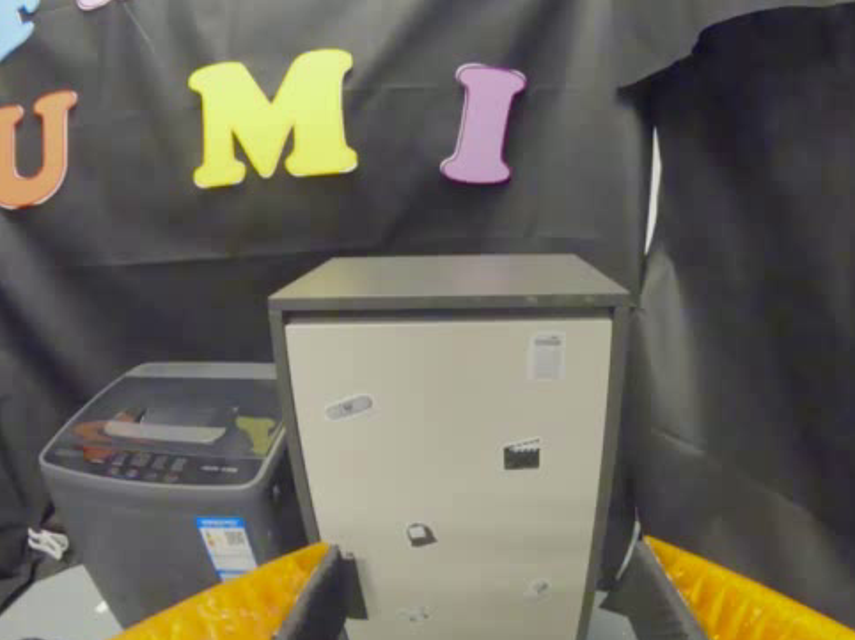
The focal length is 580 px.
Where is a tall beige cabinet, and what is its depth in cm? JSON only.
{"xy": [451, 491], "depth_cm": 65.9}
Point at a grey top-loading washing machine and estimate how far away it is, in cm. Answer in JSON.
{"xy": [165, 491], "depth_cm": 63.1}
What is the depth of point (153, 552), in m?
0.68
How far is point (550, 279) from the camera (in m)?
0.67
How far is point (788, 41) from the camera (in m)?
0.59
